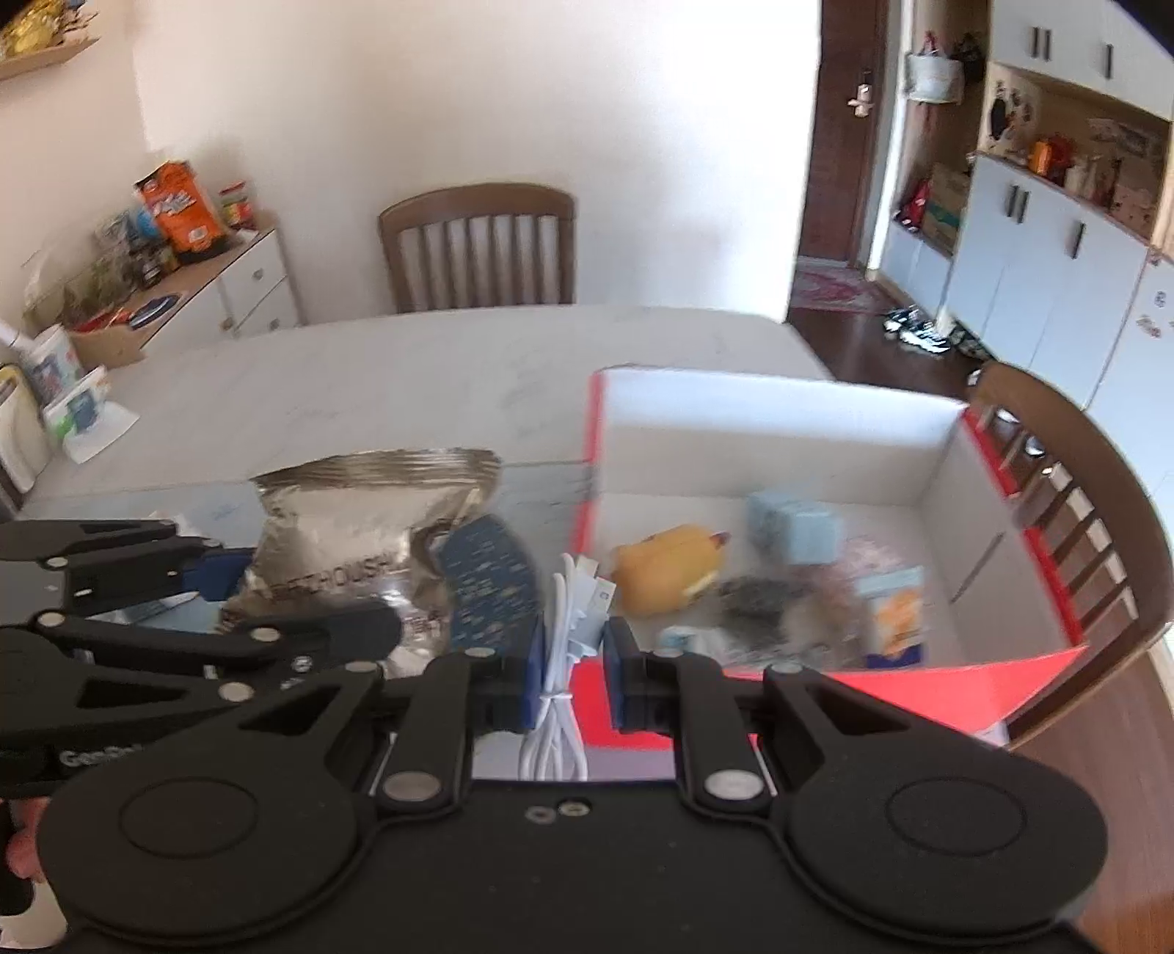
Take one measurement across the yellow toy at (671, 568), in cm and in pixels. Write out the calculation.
True span ≈ 4.9 cm
Opposite edges: (662, 530), (682, 608)
Span in the image = sqrt((682 - 662)^2 + (608 - 530)^2) = 81 px
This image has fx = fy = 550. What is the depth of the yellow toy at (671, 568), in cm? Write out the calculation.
Distance = focal length * true span / span in the image = 550 * 4.9 / 81 = 33.3 cm
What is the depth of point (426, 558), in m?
0.168
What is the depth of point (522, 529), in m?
0.406
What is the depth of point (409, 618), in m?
0.160
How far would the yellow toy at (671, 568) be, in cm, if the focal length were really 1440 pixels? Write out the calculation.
Distance = focal length * true span / span in the image = 1440 * 4.9 / 81 = 87.1 cm
